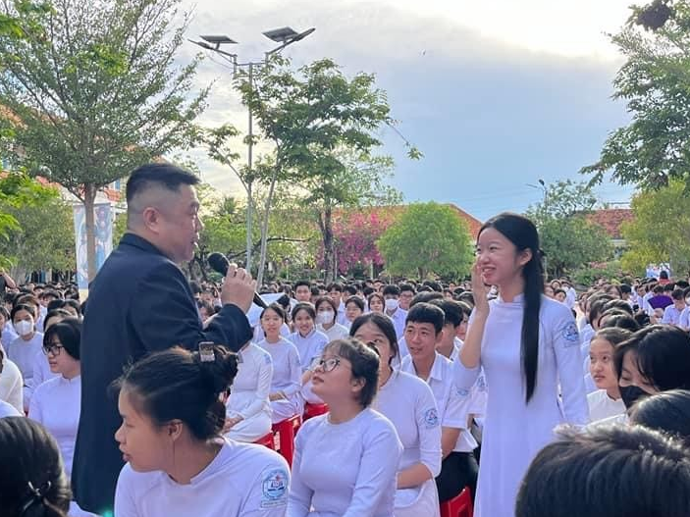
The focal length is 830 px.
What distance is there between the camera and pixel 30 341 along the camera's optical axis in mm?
8500

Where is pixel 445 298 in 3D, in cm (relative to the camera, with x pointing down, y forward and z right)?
(37, 756, 92)

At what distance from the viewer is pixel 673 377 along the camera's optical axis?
2.72 meters

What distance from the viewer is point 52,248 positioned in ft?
94.7

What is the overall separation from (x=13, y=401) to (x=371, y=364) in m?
2.76

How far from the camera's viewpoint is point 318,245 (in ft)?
123

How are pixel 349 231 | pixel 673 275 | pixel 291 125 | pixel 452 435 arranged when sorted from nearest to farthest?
pixel 452 435, pixel 291 125, pixel 673 275, pixel 349 231

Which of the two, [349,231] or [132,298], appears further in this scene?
[349,231]

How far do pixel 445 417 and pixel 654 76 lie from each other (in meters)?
16.0

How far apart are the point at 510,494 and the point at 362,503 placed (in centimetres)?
66

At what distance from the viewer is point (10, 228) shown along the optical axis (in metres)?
6.96

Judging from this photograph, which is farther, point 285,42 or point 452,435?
point 285,42

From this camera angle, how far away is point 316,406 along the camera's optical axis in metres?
7.82

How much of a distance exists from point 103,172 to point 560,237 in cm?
2358

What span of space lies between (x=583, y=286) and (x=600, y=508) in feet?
104

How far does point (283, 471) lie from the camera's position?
2.38m

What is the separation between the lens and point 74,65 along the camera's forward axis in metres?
13.4

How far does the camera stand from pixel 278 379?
8.00m

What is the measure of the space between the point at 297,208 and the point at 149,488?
31.0 metres

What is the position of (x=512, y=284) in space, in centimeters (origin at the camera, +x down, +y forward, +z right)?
(12, 367, 75)

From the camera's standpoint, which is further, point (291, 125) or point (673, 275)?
point (673, 275)

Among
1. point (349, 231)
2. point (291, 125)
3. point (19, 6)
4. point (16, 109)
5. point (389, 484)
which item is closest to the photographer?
point (389, 484)

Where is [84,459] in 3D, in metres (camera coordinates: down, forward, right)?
(0.68, 2.78, -0.88)
